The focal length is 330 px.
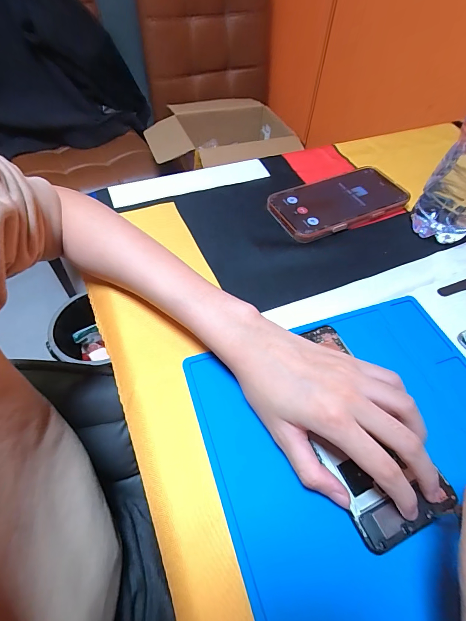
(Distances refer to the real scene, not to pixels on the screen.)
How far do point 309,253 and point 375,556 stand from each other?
0.846 ft

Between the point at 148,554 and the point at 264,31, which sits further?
the point at 264,31

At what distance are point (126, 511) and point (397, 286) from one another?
42.3cm

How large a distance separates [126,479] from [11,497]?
235 millimetres

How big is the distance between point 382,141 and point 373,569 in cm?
53.1

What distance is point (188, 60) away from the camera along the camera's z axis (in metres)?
1.044

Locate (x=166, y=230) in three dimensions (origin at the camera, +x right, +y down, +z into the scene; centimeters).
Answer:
(-7.4, -8.9, 36.4)

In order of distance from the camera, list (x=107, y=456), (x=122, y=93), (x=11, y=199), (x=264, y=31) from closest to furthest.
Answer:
(x=11, y=199), (x=107, y=456), (x=264, y=31), (x=122, y=93)

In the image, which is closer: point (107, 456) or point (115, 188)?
point (115, 188)

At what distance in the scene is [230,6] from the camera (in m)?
0.936

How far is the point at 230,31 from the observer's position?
3.267ft

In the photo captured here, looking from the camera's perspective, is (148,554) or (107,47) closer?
(148,554)

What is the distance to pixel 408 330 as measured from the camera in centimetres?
30.0

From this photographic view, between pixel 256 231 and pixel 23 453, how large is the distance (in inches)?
12.38

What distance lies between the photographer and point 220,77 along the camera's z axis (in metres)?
1.087

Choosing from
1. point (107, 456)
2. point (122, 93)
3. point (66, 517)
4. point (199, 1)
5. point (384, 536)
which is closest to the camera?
point (384, 536)

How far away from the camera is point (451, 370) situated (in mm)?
276

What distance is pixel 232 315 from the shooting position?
245 mm

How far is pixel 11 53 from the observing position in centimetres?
96.7

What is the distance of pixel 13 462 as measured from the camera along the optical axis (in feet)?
0.943

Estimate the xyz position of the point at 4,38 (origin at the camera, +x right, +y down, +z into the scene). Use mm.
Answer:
(-651, -777, 942)

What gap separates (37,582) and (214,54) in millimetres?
1286

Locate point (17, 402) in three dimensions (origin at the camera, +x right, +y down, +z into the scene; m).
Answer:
(-0.180, 0.077, 0.276)
